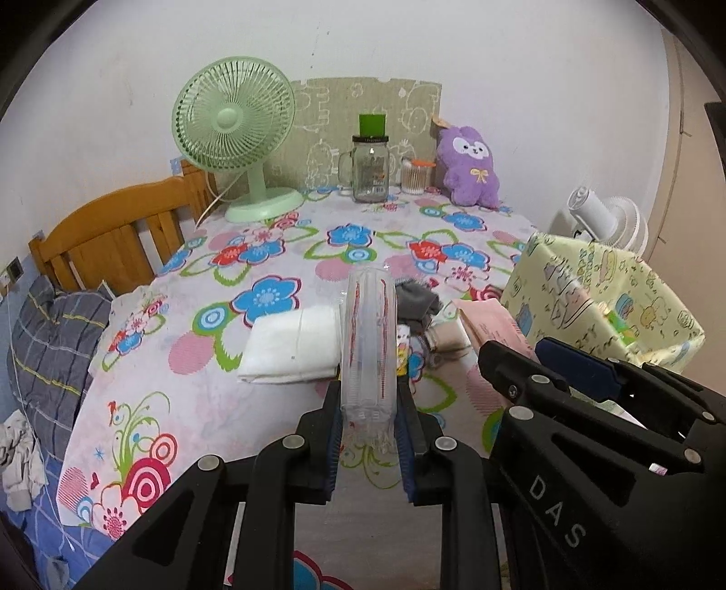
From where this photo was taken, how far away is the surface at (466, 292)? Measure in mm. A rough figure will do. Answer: ~312 mm.
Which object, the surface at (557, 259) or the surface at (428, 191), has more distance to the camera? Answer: The surface at (428, 191).
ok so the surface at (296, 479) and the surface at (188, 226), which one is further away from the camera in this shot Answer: The surface at (188, 226).
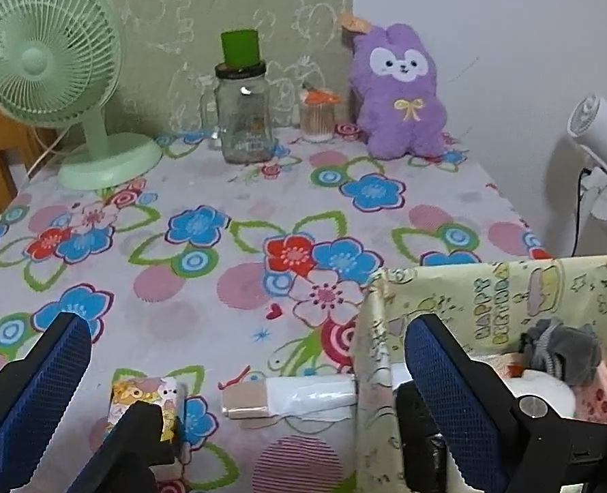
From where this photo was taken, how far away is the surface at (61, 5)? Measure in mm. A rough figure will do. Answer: ~362 mm.
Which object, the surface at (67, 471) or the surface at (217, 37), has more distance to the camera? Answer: The surface at (217, 37).
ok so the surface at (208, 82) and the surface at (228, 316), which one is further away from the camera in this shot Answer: The surface at (208, 82).
